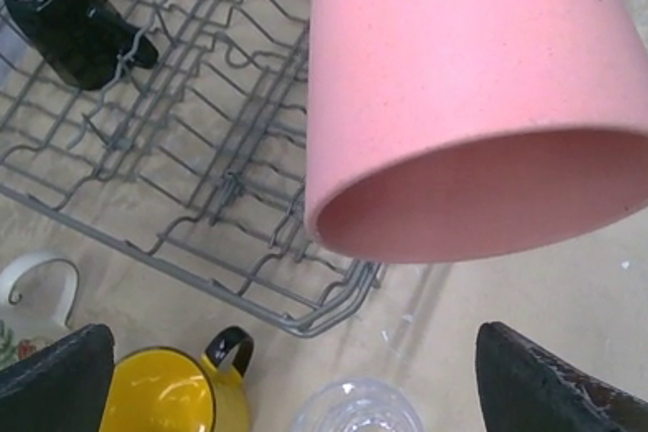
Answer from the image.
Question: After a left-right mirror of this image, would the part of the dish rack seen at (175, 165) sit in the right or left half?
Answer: Right.

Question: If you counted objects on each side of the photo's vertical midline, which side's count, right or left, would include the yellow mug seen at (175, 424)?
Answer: Left.

